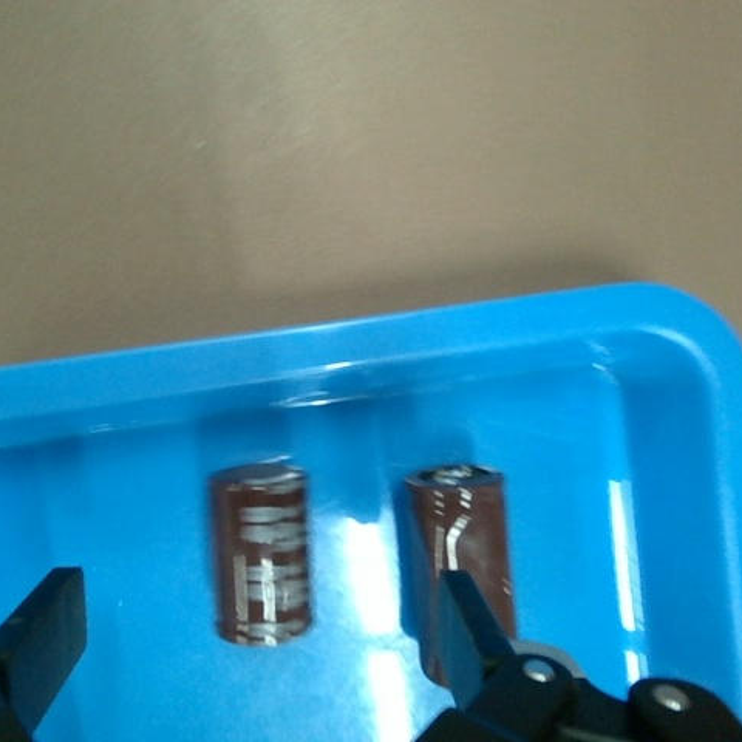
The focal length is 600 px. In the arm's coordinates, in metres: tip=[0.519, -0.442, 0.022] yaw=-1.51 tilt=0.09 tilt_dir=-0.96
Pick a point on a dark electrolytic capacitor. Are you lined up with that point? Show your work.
Dark electrolytic capacitor: pixel (257, 498)
Where the gripper would land: (261, 604)
Gap right in the picture: about 0.000 m
Gap up in the picture: about 0.029 m
Picture right, in the arm's axes = (cos(yaw), sin(yaw)) = (cos(-1.51), sin(-1.51)) = (0.061, -0.998)
Picture up, in the arm's axes = (-sin(yaw), cos(yaw)) = (0.998, 0.061)
Move = gap right * picture right + gap up * picture up = 0.000 * (0.061, -0.998) + 0.029 * (0.998, 0.061) = (0.029, 0.002) m
New position = tip + move = (0.519, -0.442) + (0.029, 0.002) = (0.548, -0.440) m
Distance to move = sqrt(0.029^2 + 0.002^2) = 0.029 m
Lined up (within 0.02 m)? 0.029 >= 0.02, so no
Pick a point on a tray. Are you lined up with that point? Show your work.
Tray: pixel (608, 398)
Where the gripper would land: (261, 604)
Gap right in the picture: about 0.116 m
Gap up in the picture: about 0.052 m
Picture right, in the arm's axes = (cos(yaw), sin(yaw)) = (cos(-1.51), sin(-1.51)) = (0.061, -0.998)
Picture up, in the arm's axes = (-sin(yaw), cos(yaw)) = (0.998, 0.061)
Move = gap right * picture right + gap up * picture up = 0.116 * (0.061, -0.998) + 0.052 * (0.998, 0.061) = (0.059, -0.113) m
New position = tip + move = (0.519, -0.442) + (0.059, -0.113) = (0.578, -0.555) m
Distance to move = sqrt(0.059^2 + (-0.113)^2) = 0.127 m
Lined up (within 0.02 m)? 0.127 >= 0.02, so no
